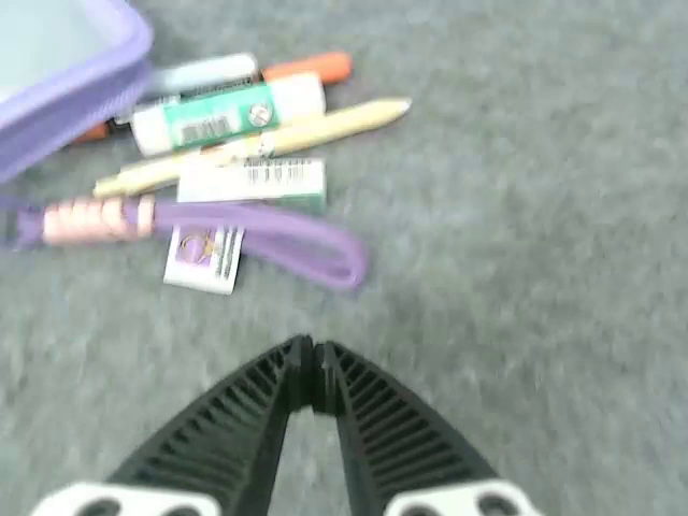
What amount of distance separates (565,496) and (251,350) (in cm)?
12.9

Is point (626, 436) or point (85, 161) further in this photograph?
point (85, 161)

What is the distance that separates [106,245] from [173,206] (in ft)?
0.115

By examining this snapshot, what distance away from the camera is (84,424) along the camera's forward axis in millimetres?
177

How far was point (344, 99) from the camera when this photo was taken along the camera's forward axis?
0.232 meters

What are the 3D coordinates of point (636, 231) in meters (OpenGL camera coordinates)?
(0.125, 0.012, -0.216)

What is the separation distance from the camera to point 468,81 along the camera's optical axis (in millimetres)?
240

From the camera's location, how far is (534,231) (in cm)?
21.4

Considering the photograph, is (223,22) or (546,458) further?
(223,22)

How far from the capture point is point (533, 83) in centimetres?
24.1

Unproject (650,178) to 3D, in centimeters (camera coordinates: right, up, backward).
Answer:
(13.7, 3.7, -22.6)

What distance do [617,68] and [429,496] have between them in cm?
25.1

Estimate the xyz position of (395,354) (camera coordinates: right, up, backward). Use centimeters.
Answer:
(1.6, -3.8, -19.2)

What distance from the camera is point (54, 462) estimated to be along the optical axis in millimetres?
172

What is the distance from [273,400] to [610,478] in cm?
14.7

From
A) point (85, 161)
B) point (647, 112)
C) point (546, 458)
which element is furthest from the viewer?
point (647, 112)

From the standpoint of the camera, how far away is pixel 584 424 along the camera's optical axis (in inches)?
7.38

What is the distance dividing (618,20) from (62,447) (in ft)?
1.068

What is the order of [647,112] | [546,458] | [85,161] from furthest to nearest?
[647,112]
[85,161]
[546,458]

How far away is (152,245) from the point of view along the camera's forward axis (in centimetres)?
20.2

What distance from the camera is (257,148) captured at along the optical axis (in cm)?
21.1

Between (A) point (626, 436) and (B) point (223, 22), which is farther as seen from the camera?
(B) point (223, 22)

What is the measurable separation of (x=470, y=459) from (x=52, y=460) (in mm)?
159
